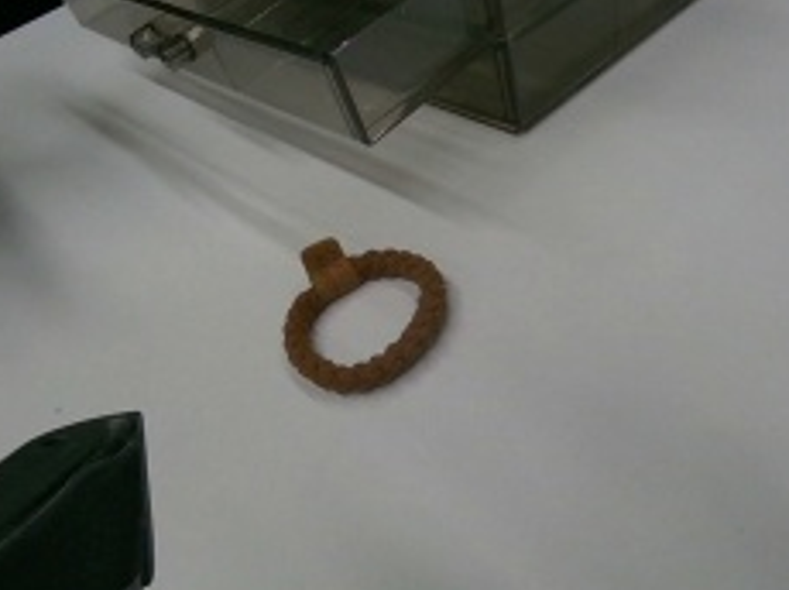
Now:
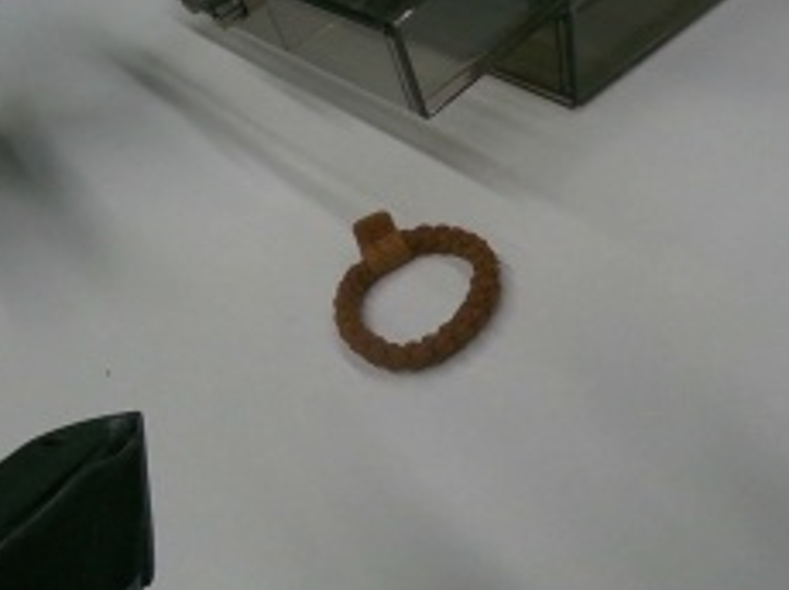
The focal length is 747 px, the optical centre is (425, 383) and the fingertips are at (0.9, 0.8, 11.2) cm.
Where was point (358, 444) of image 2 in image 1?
[309, 466]
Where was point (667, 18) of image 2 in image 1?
[605, 47]
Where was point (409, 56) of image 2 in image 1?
[348, 85]
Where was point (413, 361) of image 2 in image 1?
[362, 382]
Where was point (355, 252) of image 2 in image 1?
[304, 279]
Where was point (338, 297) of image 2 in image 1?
[287, 323]
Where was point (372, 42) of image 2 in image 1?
[311, 74]
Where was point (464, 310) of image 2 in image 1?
[411, 330]
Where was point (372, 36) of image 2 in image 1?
[310, 67]
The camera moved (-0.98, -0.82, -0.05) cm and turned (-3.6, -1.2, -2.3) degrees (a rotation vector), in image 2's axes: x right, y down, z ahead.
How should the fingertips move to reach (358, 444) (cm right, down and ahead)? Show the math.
Same point in image 1: (309, 466)
Lens distortion: small
Corrected for the turn = (309, 466) rotated by (3.6, 1.2, 2.3) degrees = (323, 414)
Shift in x = 323 − 358 = -35 px
Pixels from centre = 323 − 425 = -102 px
Depth = (focal length × move right − pixels from centre × move ahead) ÷ shift = (747 × (-0.98) − (-102) × (-0.05)) ÷ (-35) = (-732.06 − 5.1) ÷ (-35) = -737.16 ÷ (-35) = 21.1 cm
Right of the camera = (x − centre x) × depth ÷ focal length = (358 − 425) × 21.1 ÷ 747 = -1.9 cm
Down from the camera = (y − centre y) × depth ÷ focal length = (444 − 383) × 21.1 ÷ 747 = 1.7 cm
Offset = (right, down, depth) − fingertips = (-1.9, 1.7, 21.1) − (0.9, 0.8, 11.2) = (-2.8, 0.9, 9.9) cm
Between the fingers? no
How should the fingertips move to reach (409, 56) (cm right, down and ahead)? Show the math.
Same point in image 1: (348, 85)
Lens distortion: small
Corrected for the turn = (348, 85) rotated by (3.6, 1.2, 2.3) degrees = (375, 27)
Shift in x = 375 − 409 = -34 px
Pixels from centre = 375 − 425 = -50 px
Depth = (focal length × move right − pixels from centre × move ahead) ÷ shift = (747 × (-0.98) − (-50) × (-0.05)) ÷ (-34) = (-732.06 − 2.5) ÷ (-34) = -734.56 ÷ (-34) = 21.6 cm
Right of the camera = (x − centre x) × depth ÷ focal length = (409 − 425) × 21.6 ÷ 747 = -0.5 cm
Down from the camera = (y − centre y) × depth ÷ focal length = (56 − 383) × 21.6 ÷ 747 = -9.5 cm
Offset = (right, down, depth) − fingertips = (-0.5, -9.5, 21.6) − (0.9, 0.8, 11.2) = (-1.4, -10.3, 10.4) cm
Between the fingers? no
